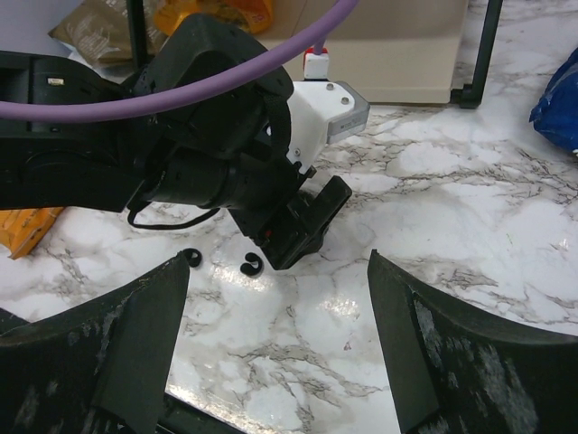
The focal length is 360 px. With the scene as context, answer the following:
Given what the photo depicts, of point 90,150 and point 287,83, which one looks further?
point 287,83

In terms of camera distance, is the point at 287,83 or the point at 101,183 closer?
the point at 101,183

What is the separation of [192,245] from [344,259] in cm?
19.1

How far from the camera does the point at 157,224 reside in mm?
471

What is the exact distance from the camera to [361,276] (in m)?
0.37

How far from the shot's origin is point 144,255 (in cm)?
46.0

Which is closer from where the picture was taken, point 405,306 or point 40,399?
point 40,399

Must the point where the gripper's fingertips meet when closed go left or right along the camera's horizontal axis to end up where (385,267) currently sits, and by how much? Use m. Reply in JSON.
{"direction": "right", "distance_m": 0.040}

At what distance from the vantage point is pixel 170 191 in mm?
230

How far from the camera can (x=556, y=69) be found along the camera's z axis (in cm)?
40.9

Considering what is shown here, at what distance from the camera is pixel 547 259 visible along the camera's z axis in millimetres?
331

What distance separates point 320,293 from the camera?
0.38 meters

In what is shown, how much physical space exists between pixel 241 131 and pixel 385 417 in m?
0.28

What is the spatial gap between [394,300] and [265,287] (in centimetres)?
29.5

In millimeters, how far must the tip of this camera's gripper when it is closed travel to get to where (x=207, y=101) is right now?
102

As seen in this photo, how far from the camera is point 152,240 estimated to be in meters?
0.47

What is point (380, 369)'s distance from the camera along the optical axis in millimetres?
332

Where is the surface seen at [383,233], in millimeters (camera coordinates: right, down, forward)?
(100, 16, 385)

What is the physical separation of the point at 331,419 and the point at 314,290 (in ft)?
0.40

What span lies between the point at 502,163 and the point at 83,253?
540 mm

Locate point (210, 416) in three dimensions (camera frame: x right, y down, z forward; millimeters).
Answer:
(-82, 200, 357)

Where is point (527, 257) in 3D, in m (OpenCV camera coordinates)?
(0.227, 0.037, 0.337)

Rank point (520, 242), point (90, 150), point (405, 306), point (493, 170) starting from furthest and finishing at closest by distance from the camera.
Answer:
point (493, 170) → point (520, 242) → point (90, 150) → point (405, 306)

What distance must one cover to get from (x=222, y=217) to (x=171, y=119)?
262 millimetres

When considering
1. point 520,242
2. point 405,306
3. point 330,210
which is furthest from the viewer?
point 520,242

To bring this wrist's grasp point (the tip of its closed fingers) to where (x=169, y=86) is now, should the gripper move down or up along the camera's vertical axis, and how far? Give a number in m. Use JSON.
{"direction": "up", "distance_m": 0.090}

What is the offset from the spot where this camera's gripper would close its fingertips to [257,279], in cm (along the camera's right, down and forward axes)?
(-3.2, 4.9, 25.4)
